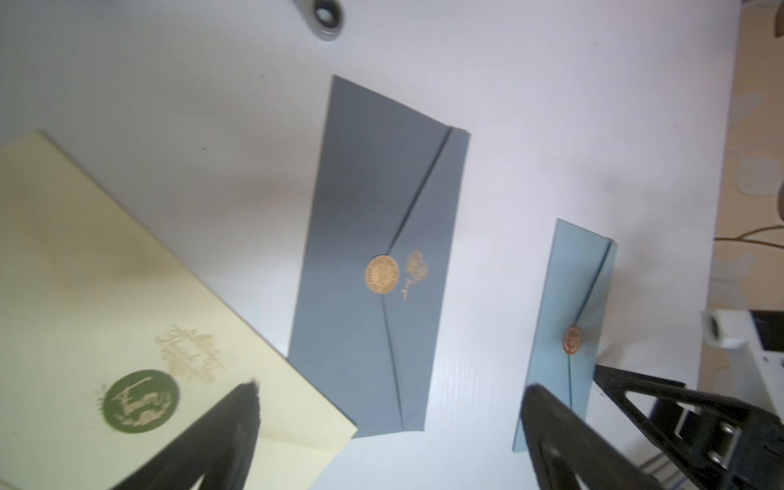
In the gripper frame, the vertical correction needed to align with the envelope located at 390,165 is 1.9 inches up.
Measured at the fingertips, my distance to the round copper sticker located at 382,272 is 4.0 inches.
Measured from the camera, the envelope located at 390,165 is 7.4 inches away.
